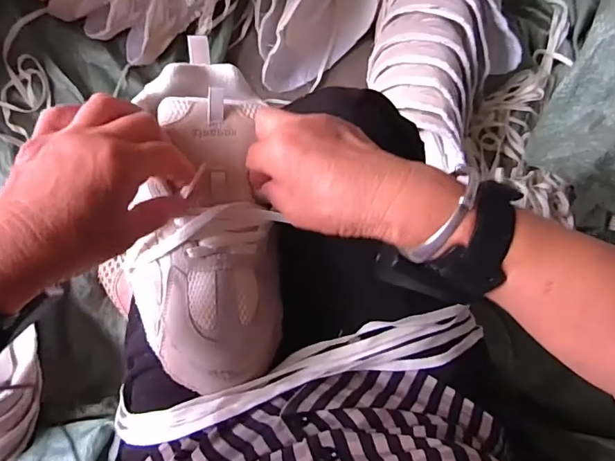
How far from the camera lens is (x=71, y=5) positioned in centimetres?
72.0

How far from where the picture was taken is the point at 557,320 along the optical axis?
263 mm

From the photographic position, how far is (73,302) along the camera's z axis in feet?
2.364

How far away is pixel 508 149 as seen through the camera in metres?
0.773

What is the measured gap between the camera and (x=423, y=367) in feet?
1.231

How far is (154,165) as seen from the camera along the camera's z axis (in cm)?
28.6

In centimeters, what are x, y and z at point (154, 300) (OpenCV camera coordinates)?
(-12.0, 5.5, 36.4)

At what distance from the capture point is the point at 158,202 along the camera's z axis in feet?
1.014

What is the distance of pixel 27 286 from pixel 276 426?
19.7 cm

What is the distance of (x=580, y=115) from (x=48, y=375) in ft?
2.768

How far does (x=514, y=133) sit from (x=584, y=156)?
8.42 inches

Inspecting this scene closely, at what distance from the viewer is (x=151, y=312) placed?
1.211 ft

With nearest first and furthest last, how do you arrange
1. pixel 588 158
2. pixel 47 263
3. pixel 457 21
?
pixel 47 263 → pixel 588 158 → pixel 457 21

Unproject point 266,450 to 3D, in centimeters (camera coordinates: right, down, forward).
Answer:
(-2.9, 15.6, 32.8)

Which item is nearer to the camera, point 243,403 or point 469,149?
point 243,403

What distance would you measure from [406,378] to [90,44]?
0.728 metres

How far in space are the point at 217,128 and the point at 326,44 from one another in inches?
20.84

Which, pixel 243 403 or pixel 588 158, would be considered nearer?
pixel 243 403

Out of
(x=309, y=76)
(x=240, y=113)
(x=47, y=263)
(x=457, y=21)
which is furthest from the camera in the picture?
(x=309, y=76)

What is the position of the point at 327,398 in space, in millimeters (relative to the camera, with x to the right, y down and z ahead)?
(15, 127, 351)

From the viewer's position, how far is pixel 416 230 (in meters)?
0.262

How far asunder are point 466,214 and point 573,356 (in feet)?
0.356

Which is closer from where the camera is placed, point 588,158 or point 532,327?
point 532,327
